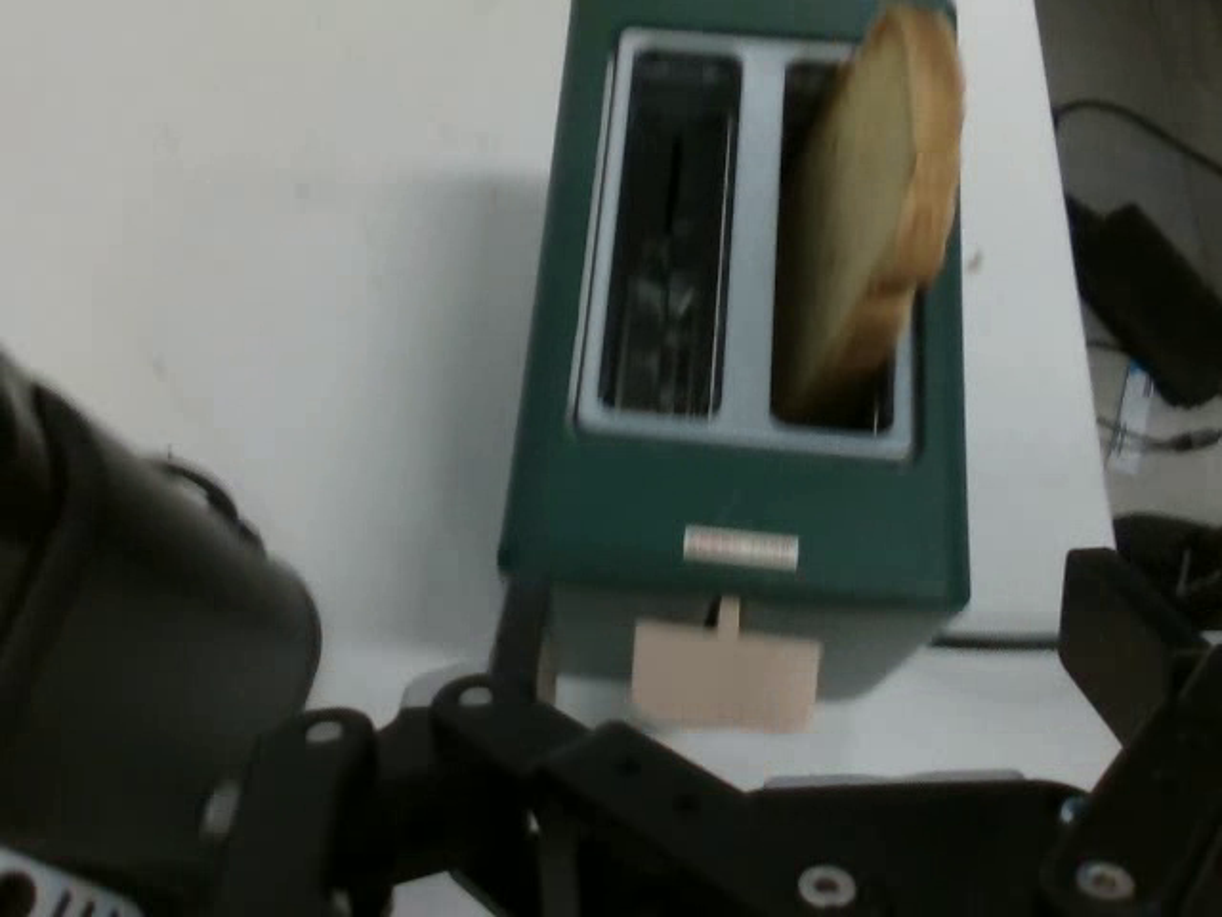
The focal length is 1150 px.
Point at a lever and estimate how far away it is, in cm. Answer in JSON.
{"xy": [726, 673], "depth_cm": 32.3}
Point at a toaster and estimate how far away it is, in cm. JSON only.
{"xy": [745, 490], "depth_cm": 31.7}
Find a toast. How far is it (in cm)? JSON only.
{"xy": [881, 211], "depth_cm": 31.8}
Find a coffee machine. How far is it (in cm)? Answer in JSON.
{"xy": [115, 633], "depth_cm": 30.0}
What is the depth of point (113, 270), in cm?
53.6
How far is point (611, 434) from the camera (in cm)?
32.3
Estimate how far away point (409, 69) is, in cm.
58.5
